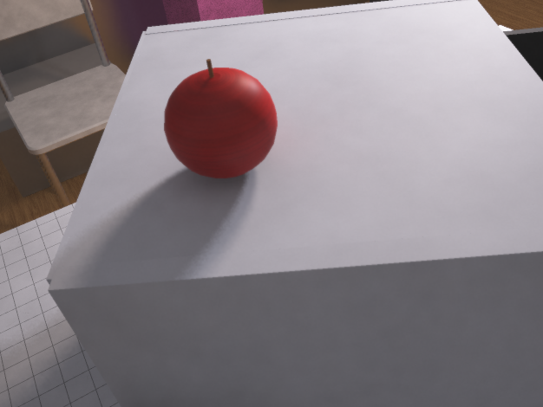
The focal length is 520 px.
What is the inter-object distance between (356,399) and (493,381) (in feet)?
0.29

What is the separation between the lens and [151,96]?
15.83 inches

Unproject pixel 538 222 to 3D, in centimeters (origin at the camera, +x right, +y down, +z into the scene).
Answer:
(13.6, 1.0, 26.6)

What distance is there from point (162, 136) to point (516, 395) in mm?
296

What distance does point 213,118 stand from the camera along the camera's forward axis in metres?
0.28

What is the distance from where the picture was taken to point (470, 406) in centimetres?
35.7

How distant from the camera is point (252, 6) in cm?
211.0

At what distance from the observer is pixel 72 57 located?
2461mm

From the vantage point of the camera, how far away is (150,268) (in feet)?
0.88

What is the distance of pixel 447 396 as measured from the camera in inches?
13.65

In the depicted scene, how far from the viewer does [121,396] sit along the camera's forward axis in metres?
0.34

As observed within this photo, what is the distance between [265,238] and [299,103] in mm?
134

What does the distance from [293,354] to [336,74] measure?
211mm

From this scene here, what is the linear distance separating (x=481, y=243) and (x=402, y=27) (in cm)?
25.3

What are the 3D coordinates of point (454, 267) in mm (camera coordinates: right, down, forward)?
(91, 32, 258)

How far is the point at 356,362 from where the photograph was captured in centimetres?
31.6

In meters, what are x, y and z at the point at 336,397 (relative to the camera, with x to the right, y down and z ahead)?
(0.043, 0.129, 0.345)

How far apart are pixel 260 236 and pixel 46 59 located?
253.6 centimetres
